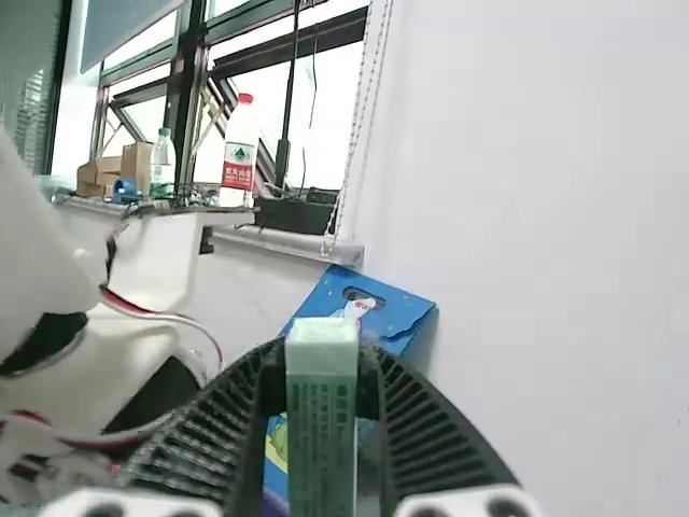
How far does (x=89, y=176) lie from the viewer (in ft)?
5.717

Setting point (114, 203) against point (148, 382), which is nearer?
point (148, 382)

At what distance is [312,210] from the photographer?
770 mm

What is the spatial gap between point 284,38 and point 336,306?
2.705 ft

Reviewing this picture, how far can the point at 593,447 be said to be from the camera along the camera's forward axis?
43.2 centimetres

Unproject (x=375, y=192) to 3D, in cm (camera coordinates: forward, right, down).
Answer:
(66.4, 2.6, -9.1)

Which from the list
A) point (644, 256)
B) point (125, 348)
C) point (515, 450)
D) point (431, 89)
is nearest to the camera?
point (125, 348)

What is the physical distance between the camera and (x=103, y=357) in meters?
0.150

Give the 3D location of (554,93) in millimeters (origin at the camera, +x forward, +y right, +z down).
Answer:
(497, 203, -169)

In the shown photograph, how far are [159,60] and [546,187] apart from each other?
1640 mm

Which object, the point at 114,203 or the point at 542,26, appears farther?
the point at 114,203

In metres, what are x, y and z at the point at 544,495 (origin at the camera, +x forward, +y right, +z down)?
(0.459, 0.177, 0.223)

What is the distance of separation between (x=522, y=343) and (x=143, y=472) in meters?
0.461

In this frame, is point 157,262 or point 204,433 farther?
point 157,262

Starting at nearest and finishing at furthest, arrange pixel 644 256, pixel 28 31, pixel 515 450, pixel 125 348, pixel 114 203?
1. pixel 125 348
2. pixel 644 256
3. pixel 515 450
4. pixel 114 203
5. pixel 28 31

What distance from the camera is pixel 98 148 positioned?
227.3 centimetres

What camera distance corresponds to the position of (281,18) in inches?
46.10

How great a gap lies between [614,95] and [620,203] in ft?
0.339

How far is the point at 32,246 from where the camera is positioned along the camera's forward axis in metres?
0.121

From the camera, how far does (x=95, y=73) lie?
225.6 cm

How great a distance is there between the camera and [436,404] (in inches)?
4.03

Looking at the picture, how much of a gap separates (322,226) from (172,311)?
0.585m

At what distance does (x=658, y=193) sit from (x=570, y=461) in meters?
0.251
